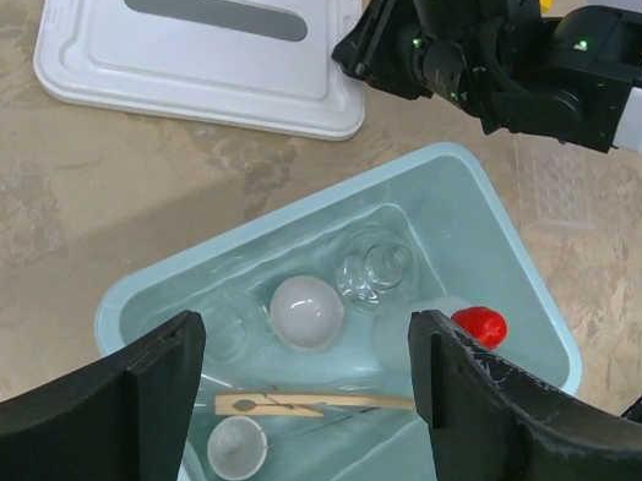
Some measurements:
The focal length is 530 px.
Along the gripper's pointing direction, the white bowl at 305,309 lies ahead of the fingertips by 17.7 centimetres.
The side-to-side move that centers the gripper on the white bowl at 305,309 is 2.3 centimetres left.
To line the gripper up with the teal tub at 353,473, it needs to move 1.7 centimetres right.
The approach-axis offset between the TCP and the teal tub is 5.9 centimetres.
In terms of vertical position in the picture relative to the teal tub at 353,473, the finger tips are further up.
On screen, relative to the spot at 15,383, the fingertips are higher.
